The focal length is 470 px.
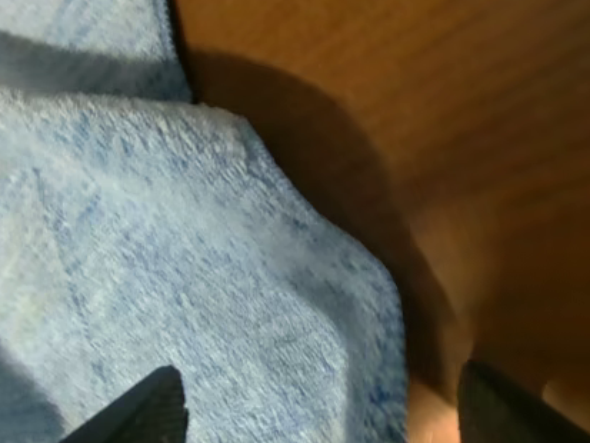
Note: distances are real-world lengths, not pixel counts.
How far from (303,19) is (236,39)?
0.078 feet

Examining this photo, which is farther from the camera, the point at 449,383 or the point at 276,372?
the point at 276,372

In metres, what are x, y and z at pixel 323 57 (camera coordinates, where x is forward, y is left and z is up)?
(0.108, -0.007, 0.038)

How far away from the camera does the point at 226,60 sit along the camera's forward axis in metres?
0.13

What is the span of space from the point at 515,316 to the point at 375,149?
0.04 m

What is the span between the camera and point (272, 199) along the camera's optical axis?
0.11 meters

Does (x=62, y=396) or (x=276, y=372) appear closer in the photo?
(x=276, y=372)

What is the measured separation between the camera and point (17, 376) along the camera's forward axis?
0.24 metres

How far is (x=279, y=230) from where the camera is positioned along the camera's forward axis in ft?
0.38

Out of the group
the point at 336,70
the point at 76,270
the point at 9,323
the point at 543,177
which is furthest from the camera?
the point at 9,323

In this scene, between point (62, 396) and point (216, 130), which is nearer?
point (216, 130)

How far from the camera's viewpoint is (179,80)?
0.14 meters

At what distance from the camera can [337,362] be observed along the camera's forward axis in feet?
0.36

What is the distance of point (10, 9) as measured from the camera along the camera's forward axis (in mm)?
208

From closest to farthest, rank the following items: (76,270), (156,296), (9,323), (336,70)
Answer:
(336,70), (156,296), (76,270), (9,323)

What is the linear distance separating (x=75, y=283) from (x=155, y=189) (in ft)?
0.26

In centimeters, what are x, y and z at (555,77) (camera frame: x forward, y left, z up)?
(7.7, -4.4, 2.4)

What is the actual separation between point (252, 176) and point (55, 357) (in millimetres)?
157

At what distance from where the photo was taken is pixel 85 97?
0.14m

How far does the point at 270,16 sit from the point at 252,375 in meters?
0.10

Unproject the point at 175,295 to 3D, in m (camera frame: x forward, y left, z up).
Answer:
(0.150, 0.038, -0.024)

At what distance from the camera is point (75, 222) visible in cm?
18.6

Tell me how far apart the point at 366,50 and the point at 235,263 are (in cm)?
6.5
